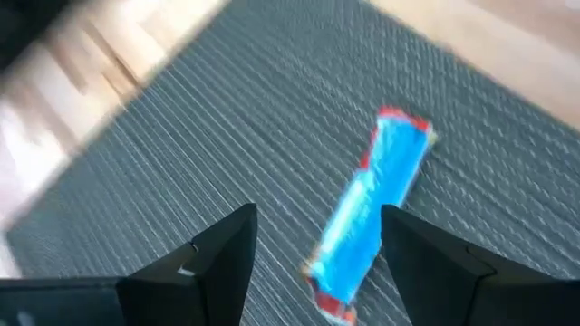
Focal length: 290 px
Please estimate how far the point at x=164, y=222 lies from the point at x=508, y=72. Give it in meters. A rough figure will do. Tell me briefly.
The segment joining the point at x=164, y=222 and the point at x=508, y=72 has a length of 0.26m.
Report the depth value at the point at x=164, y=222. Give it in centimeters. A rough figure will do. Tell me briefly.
The point at x=164, y=222 lies at roughly 22cm from the camera.
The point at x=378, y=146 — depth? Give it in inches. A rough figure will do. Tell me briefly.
Looking through the camera, the point at x=378, y=146 is about 7in away.
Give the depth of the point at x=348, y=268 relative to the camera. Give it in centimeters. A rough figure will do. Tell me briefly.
The camera is separated from the point at x=348, y=268 by 17cm.
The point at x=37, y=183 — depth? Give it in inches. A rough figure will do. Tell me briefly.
The point at x=37, y=183 sits 11in from the camera.
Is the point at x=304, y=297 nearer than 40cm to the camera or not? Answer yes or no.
Yes.
